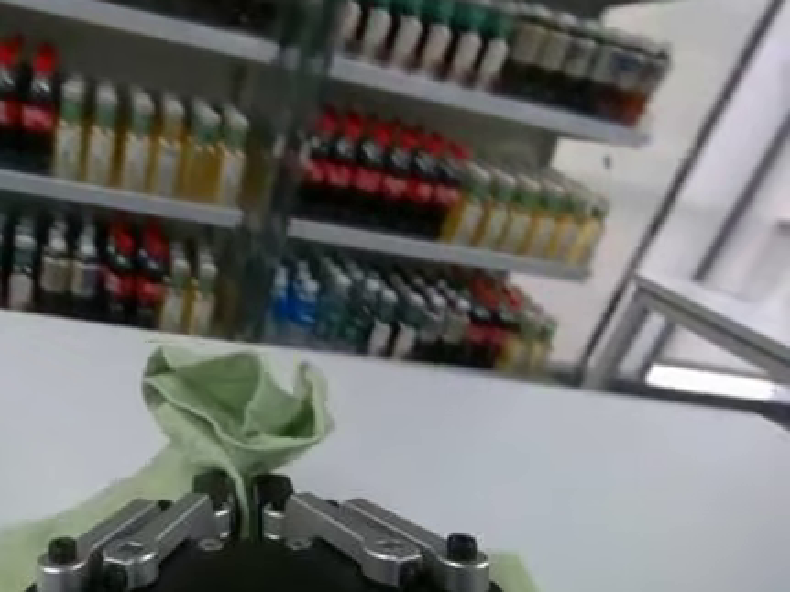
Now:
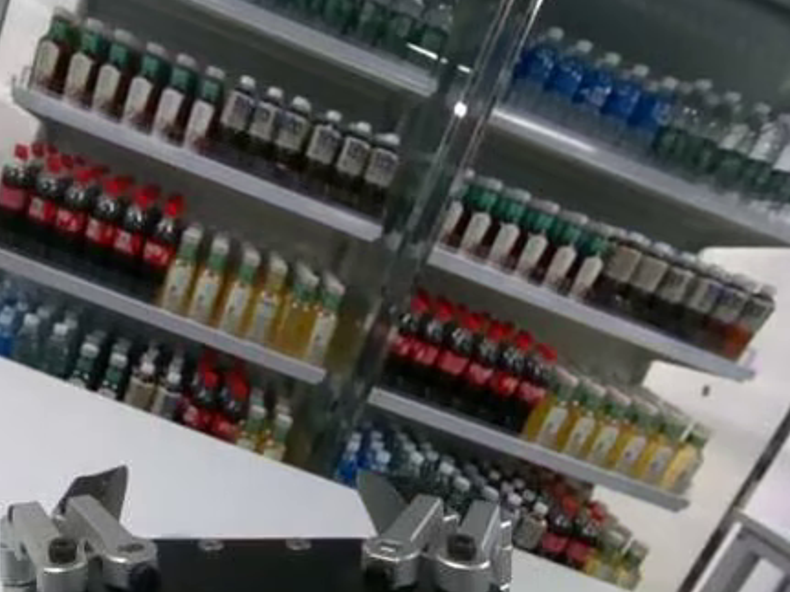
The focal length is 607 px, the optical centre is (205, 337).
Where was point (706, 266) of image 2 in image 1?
[608, 32]
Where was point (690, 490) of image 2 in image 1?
[593, 260]
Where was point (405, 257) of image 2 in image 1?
[307, 74]
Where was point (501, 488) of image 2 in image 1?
[425, 292]
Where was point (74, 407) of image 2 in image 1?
out of view
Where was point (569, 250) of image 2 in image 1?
[472, 37]
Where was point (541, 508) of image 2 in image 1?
[463, 304]
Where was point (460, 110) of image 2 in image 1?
out of view
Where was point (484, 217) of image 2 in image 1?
[383, 13]
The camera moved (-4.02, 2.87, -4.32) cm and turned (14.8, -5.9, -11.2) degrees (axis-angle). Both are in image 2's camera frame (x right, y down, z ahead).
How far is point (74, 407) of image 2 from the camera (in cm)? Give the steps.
Match in image 1: out of view, so can't triangulate
Depth by eye ≈ 57.8 cm
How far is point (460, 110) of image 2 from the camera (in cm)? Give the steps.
Match in image 1: out of view, so can't triangulate
Depth by eye ≈ 126.1 cm
